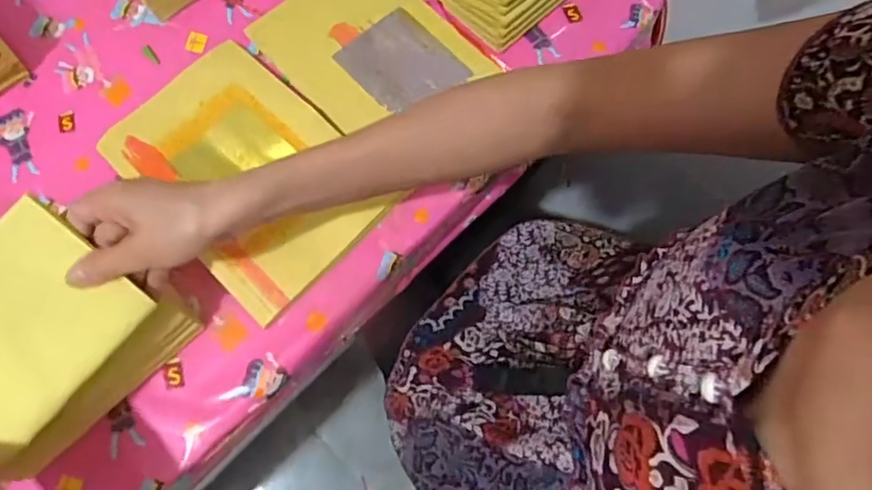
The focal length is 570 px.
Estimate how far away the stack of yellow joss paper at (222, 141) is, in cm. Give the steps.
Opposite edges: (165, 86), (333, 266)
Actual size ≈ 22.0 cm
Apparent size = √((333 − 165)² + (266 − 86)²) = 246 px
Depth = focal length × actual size ÷ apparent size = 570 × 22.0 ÷ 246 = 51.0 cm
